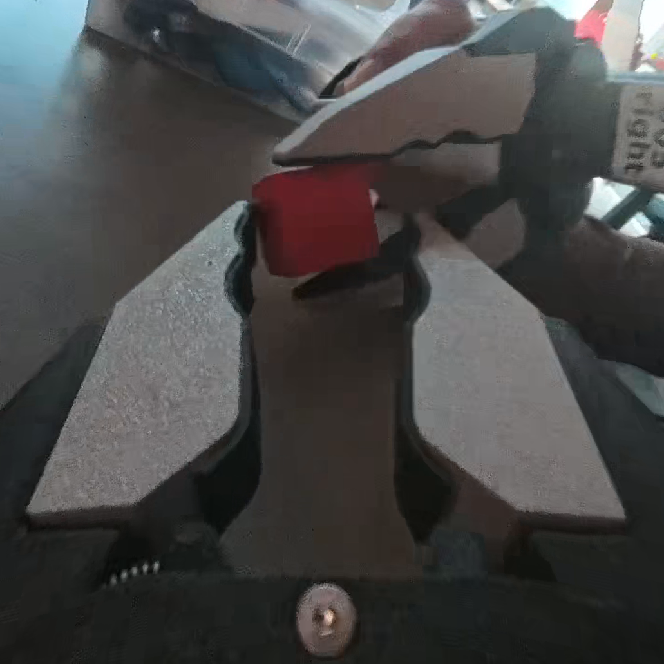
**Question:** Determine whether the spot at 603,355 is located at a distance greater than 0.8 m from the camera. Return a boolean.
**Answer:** False

